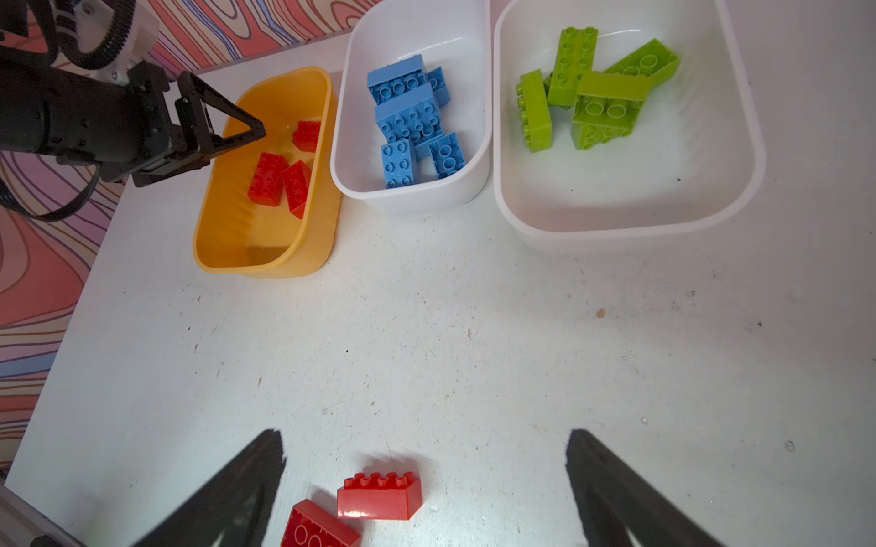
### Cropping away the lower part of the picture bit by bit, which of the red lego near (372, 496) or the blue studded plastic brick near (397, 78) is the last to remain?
the blue studded plastic brick

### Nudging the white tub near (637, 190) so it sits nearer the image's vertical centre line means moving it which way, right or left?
left

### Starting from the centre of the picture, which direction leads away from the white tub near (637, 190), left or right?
left

